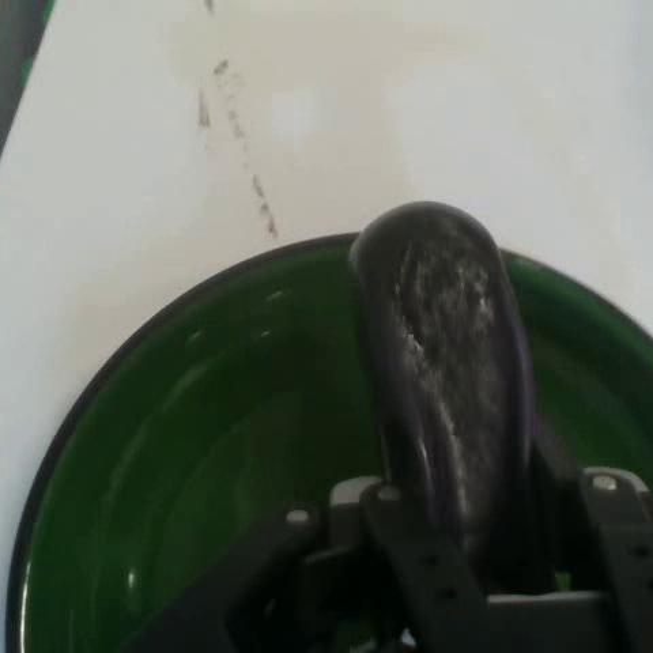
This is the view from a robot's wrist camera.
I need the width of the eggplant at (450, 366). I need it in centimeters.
Somewhere near 3.2 cm.
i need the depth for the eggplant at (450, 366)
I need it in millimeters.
Roughly 165 mm.
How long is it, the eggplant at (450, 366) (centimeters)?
It's about 7.6 cm long.
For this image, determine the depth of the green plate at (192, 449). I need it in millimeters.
Looks like 275 mm.
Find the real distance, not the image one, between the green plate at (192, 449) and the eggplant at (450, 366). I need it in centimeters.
About 13.3 cm, straight-line.
